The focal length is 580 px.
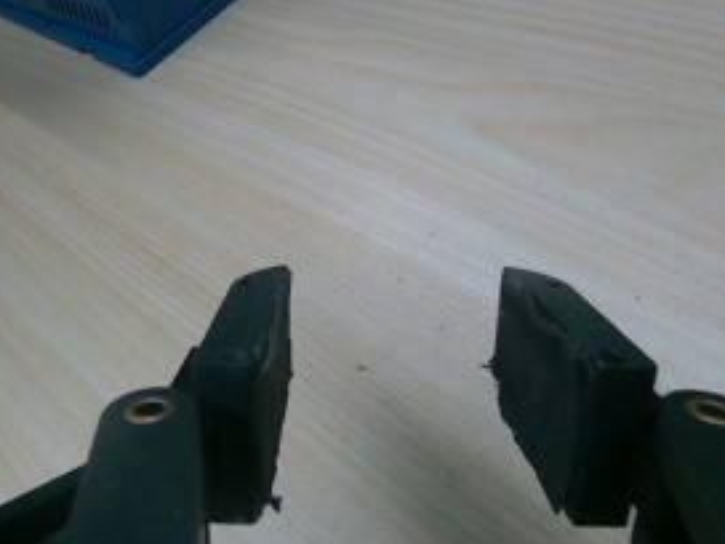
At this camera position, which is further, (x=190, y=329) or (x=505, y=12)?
(x=505, y=12)

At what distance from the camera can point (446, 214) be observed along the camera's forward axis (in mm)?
171

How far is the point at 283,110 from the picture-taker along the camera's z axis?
0.703 ft

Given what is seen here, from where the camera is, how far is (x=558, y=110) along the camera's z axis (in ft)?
0.606

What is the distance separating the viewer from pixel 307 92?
0.218 meters

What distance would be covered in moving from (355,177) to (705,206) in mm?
98

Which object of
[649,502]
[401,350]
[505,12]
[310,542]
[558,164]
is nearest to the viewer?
[649,502]

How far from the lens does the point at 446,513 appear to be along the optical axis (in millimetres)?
124

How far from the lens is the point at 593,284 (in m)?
0.148

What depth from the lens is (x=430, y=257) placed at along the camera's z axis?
16.3cm

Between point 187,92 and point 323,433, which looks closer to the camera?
point 323,433

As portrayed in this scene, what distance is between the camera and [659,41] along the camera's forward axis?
19.3 centimetres

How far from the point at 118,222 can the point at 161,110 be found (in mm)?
58

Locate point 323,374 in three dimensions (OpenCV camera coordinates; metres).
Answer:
(-0.010, 0.026, 0.149)

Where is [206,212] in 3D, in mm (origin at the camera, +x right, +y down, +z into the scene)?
(-52, -20, 192)

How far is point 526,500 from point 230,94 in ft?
0.590

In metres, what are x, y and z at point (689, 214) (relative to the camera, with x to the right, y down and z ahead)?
(0.085, -0.015, 0.154)

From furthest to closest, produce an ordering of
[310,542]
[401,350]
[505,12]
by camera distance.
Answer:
[505,12] → [401,350] → [310,542]

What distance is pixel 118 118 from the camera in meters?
0.234

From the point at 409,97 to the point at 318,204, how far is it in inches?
2.12

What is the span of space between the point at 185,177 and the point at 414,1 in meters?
0.118

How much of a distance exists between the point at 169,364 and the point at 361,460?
63 mm

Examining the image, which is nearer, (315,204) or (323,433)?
(323,433)
